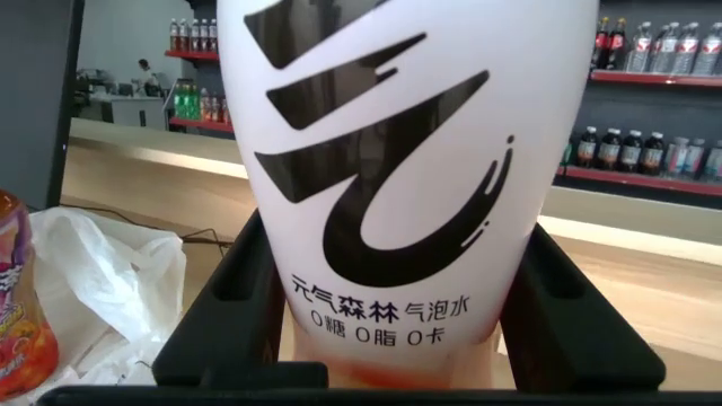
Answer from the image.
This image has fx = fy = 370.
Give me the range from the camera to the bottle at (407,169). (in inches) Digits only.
2.3

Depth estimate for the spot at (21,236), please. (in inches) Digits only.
12.6

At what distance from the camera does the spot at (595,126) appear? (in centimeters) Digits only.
178.7

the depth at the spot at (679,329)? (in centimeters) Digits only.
43.7

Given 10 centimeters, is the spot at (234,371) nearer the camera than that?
Yes

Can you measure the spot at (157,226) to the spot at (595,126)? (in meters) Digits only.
1.922

